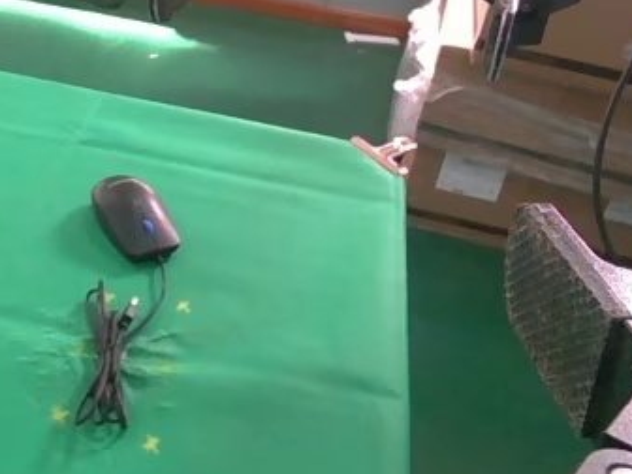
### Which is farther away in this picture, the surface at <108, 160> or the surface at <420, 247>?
surface at <420, 247>

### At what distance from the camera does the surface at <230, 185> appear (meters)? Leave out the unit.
0.8

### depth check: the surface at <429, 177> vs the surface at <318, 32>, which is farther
surface at <318, 32>

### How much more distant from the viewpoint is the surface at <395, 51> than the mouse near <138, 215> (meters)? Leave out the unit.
2.2

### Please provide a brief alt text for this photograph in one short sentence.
A wired computer mouse with a bundled cable rests on a cloth-covered table.

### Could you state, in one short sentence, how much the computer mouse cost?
The price of the computer mouse cannot be determined from the photograph.

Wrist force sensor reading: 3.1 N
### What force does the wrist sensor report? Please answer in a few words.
3.1 N

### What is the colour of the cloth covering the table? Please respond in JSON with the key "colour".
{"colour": "green"}

